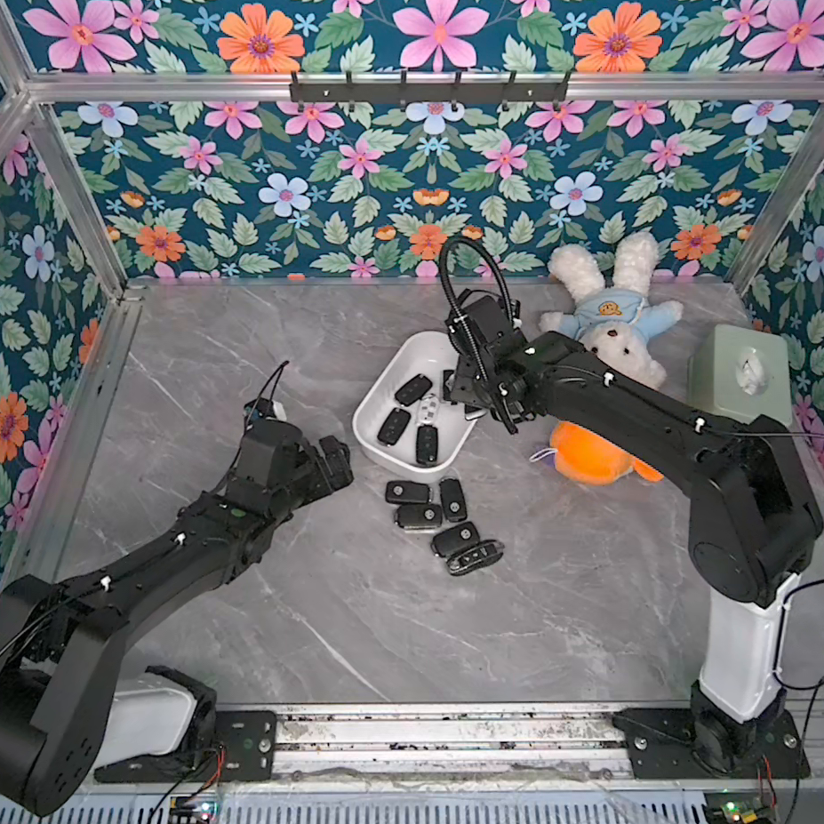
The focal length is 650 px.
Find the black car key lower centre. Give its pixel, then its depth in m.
(463, 536), 0.904 m
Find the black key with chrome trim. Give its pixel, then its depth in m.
(481, 554), 0.883 m
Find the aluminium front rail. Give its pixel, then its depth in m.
(327, 745), 0.766 m
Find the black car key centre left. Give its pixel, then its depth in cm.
(401, 491), 94.0 cm
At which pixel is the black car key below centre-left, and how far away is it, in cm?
(410, 514), 92.4 cm
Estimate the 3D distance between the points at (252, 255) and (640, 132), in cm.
70.3
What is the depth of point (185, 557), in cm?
56.5
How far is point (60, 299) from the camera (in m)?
1.090
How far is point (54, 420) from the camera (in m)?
1.073
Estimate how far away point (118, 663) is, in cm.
45.1
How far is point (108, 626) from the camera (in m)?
0.444
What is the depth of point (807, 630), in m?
0.833
